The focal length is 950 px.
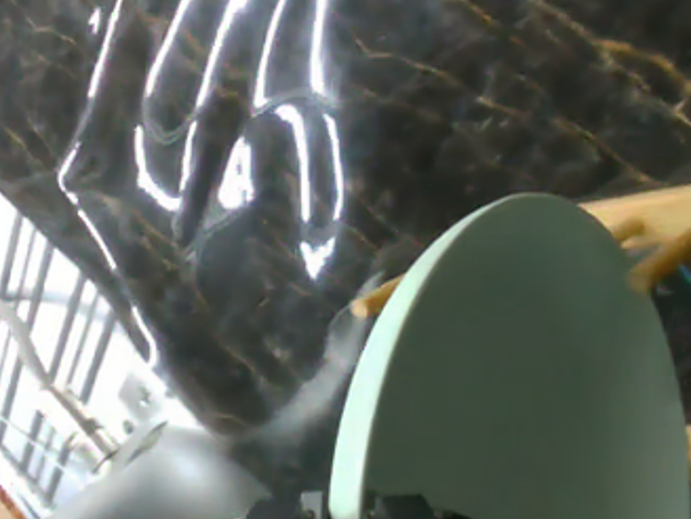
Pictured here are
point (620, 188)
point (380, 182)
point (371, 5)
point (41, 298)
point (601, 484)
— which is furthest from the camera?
point (41, 298)

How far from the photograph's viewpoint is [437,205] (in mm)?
492

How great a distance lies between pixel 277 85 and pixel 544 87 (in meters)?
0.167

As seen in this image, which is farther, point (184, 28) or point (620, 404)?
point (184, 28)

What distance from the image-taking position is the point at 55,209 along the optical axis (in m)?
0.721

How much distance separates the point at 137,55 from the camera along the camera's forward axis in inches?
23.69

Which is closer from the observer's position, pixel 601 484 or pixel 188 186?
pixel 601 484

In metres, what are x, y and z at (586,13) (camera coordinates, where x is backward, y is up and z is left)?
(-0.406, 0.105, -0.103)

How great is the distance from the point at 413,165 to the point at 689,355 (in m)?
0.164

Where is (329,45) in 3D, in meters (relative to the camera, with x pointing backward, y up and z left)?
(-0.501, 0.113, 0.008)

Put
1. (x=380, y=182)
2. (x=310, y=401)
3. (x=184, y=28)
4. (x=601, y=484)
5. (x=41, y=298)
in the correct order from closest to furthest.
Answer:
1. (x=601, y=484)
2. (x=380, y=182)
3. (x=184, y=28)
4. (x=310, y=401)
5. (x=41, y=298)

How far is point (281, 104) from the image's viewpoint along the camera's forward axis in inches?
21.17

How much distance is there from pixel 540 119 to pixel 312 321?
210 millimetres

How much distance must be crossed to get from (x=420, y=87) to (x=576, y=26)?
0.294ft

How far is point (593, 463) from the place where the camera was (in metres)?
0.251

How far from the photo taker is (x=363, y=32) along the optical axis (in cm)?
48.4

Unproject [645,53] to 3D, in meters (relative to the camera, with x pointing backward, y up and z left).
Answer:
(-0.395, 0.086, -0.125)

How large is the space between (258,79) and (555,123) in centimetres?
18.7

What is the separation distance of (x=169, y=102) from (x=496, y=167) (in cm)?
23.5

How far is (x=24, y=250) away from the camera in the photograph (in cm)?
76.7

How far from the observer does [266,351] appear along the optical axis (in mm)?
620

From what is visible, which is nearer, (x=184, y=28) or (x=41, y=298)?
(x=184, y=28)

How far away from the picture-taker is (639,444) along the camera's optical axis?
0.261m
